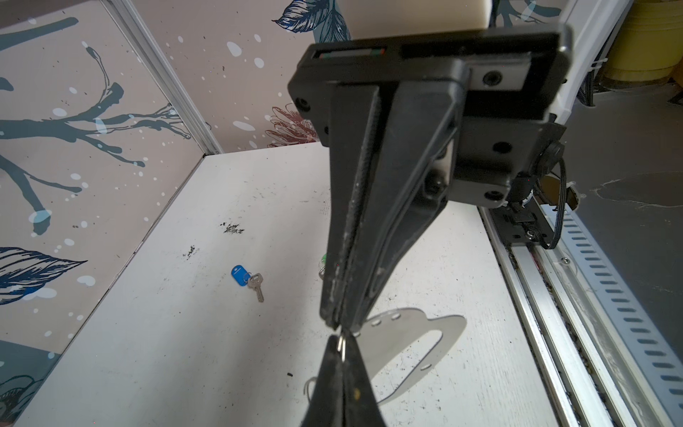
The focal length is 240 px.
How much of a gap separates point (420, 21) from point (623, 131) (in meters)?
0.663

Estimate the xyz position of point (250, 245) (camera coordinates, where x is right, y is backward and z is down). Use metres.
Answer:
(-0.178, -0.480, 0.069)

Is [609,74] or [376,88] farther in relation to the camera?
[609,74]

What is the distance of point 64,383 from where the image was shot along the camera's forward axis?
373 millimetres

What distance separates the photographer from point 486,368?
0.284 metres

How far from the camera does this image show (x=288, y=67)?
1.977 feet

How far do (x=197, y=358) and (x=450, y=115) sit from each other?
44.2 centimetres

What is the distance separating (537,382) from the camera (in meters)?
0.268

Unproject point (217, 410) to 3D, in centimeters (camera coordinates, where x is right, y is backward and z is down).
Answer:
(-15.8, -30.9, 24.4)

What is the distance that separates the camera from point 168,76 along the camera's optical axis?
64.3 cm

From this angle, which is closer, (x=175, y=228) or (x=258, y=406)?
(x=258, y=406)

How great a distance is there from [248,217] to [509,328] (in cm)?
49.3

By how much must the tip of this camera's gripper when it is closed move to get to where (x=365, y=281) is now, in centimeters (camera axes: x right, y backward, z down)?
(0.9, 1.6, -2.9)

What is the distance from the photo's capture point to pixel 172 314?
0.414 meters

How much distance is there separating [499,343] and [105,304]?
0.661 meters

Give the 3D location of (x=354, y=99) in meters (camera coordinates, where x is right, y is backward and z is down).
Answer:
(0.005, -0.087, -0.037)

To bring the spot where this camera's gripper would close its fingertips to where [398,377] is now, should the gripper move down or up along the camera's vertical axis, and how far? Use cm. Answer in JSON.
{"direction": "down", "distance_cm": 14.3}

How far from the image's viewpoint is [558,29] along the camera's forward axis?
0.072m

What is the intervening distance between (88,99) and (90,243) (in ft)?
0.913

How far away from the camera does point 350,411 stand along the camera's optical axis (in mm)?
61

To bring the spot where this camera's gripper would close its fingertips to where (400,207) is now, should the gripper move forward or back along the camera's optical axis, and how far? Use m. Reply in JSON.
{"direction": "back", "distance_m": 0.017}

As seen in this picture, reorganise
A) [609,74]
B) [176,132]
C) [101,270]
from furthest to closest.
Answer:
[176,132] > [609,74] > [101,270]

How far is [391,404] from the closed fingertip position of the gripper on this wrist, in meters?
0.253

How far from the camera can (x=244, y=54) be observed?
0.591 metres

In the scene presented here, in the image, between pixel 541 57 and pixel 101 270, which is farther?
pixel 101 270

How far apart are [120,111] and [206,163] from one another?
0.214 metres

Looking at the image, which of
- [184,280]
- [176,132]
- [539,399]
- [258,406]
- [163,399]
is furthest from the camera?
[176,132]
